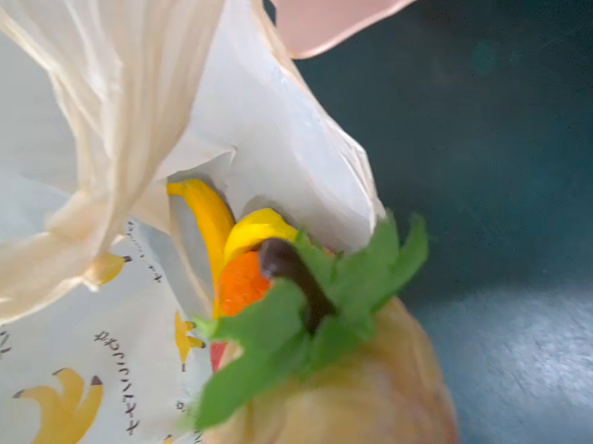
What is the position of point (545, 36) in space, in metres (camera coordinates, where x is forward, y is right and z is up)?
(0.151, 0.100, 0.069)

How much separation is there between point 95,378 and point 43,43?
0.891ft

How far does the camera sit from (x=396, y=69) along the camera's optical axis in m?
0.211

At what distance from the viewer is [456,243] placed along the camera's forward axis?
0.682 feet

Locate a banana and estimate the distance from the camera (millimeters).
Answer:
(207, 220), 399 millimeters

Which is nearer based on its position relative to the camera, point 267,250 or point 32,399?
point 267,250

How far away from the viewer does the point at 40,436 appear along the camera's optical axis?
0.274 m

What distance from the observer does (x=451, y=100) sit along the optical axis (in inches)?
7.49

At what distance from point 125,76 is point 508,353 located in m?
0.205

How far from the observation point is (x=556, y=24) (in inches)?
5.76

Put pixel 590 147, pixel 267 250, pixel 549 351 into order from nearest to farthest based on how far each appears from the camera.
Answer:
pixel 267 250
pixel 590 147
pixel 549 351

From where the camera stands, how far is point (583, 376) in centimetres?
17.1

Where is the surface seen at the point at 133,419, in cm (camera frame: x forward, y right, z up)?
(31.9, -12.1, -14.1)

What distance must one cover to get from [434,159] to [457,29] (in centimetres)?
5.9

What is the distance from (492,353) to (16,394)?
0.289 metres

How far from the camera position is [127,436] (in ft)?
1.029

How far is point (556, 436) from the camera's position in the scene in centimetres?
18.9

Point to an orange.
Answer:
(242, 283)

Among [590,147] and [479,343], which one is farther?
[479,343]
